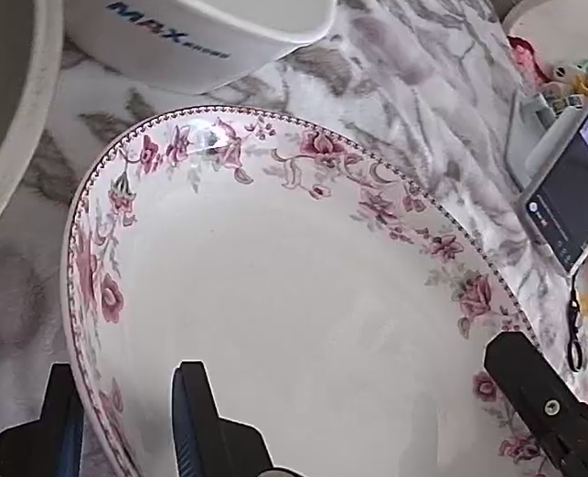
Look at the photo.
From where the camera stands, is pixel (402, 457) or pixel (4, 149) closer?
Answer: pixel (4, 149)
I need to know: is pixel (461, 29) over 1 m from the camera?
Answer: no
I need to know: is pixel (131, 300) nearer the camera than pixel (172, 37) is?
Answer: yes
